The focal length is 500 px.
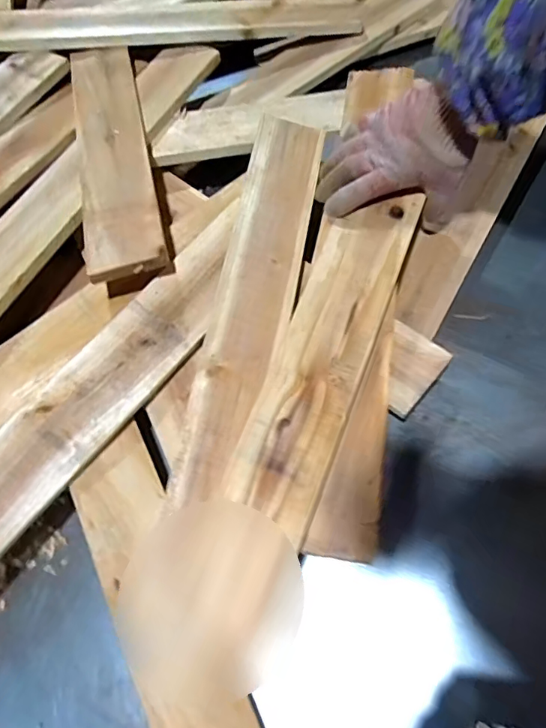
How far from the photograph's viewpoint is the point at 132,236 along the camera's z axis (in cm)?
50.5

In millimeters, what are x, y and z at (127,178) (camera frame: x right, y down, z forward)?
(-161, -205, 551)

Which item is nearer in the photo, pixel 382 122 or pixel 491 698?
pixel 491 698

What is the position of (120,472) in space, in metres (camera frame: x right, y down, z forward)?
(-0.147, 0.104, 0.479)

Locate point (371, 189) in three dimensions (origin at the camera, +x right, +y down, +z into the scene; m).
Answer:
(0.100, -0.178, 0.506)

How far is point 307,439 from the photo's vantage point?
0.428m

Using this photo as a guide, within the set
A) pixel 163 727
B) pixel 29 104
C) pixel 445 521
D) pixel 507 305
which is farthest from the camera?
pixel 29 104

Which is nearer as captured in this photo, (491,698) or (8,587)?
(491,698)

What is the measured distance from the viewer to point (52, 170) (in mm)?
580

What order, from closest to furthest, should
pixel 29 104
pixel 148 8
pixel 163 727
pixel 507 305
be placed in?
pixel 163 727 → pixel 507 305 → pixel 29 104 → pixel 148 8

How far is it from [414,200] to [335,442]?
0.895 feet

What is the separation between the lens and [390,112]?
19.10 inches

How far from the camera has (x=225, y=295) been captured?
50.4cm

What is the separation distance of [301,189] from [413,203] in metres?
0.128

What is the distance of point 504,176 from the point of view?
23.73 inches

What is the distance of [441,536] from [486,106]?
379mm

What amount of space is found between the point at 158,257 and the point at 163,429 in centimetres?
17.2

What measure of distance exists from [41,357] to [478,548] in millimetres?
461

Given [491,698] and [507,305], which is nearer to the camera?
[491,698]

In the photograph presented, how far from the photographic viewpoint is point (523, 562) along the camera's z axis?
0.448 metres

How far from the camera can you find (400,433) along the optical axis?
510 mm

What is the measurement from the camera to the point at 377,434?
43.8cm

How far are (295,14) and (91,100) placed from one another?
32.7cm
